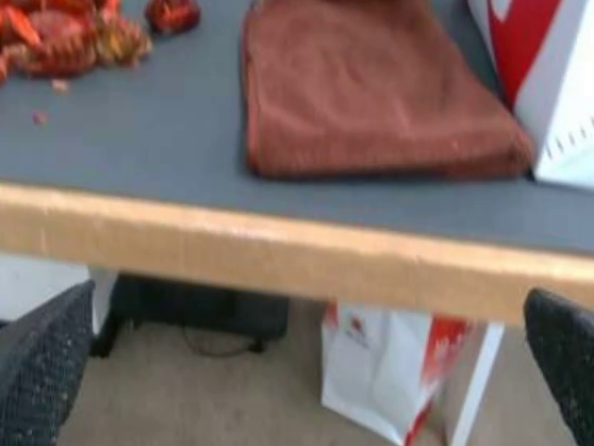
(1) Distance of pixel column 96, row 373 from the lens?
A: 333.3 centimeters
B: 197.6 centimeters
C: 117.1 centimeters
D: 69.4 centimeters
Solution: C
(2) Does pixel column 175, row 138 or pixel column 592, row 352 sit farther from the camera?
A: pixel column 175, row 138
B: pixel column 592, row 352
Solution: A
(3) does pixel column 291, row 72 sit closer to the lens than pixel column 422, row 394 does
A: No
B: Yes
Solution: B
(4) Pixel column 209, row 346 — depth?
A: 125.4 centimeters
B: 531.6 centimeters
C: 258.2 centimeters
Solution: A
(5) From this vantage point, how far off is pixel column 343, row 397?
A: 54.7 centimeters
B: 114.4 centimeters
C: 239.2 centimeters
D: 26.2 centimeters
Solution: B
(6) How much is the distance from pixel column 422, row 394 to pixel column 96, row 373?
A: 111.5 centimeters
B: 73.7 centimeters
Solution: B
